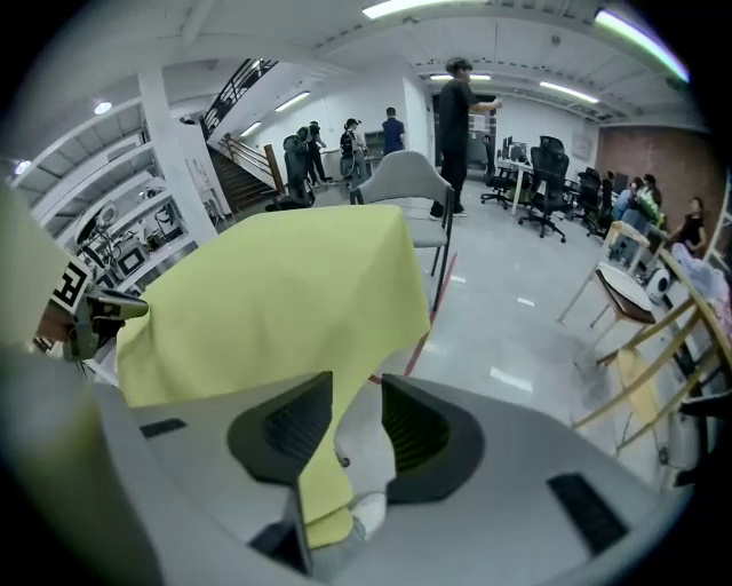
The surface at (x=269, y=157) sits 3087 mm from the camera.
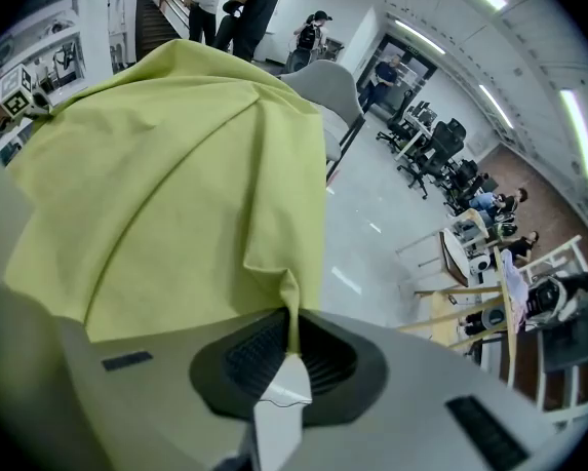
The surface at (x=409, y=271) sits 1182 mm from the camera.
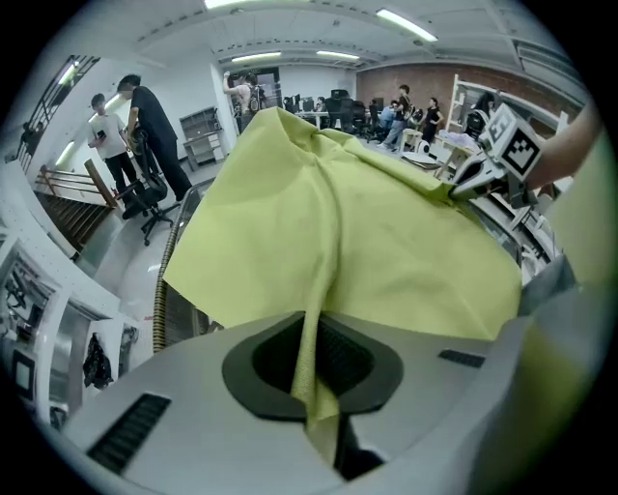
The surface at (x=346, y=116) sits 1958 mm from the camera.
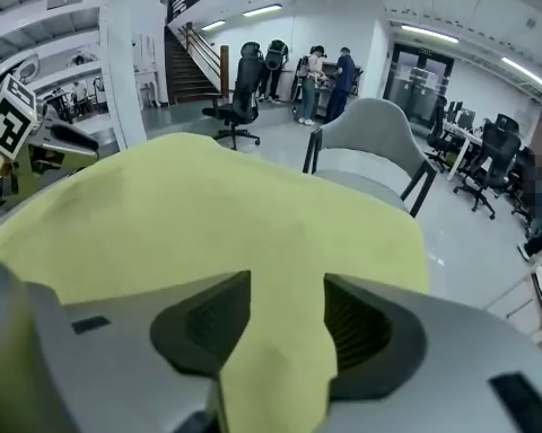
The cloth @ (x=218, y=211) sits 227 mm from the camera.
